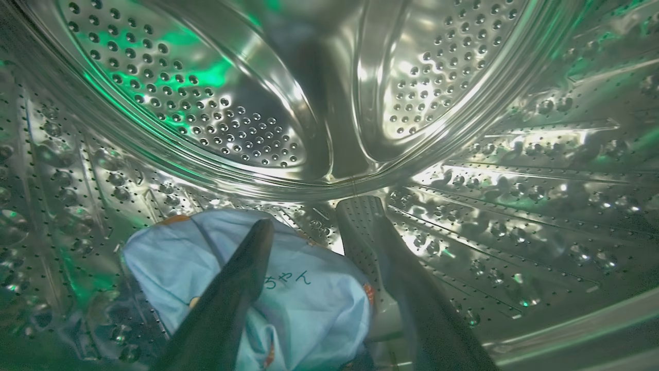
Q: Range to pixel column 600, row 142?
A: 195 mm
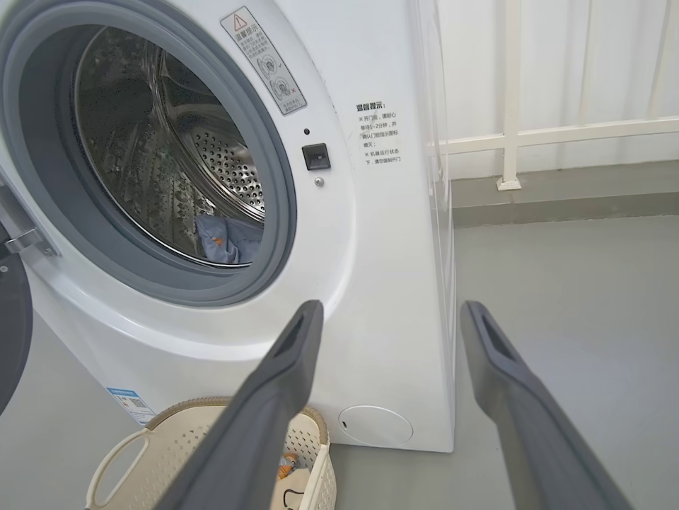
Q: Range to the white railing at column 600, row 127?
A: 856 mm
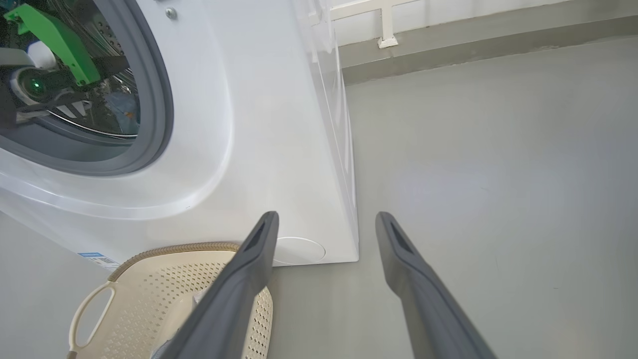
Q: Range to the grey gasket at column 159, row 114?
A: 248 mm
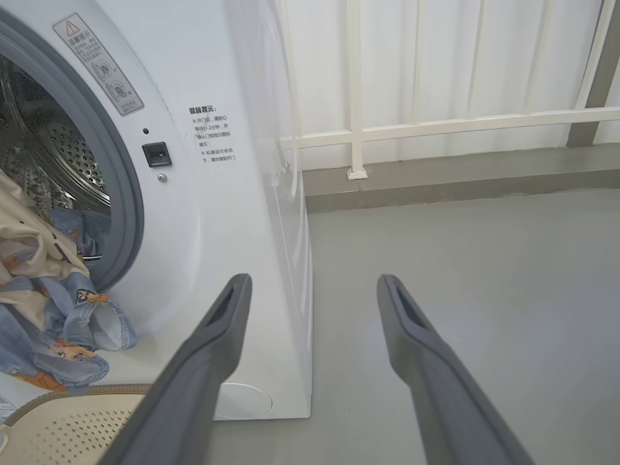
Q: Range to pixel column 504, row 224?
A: 924 mm
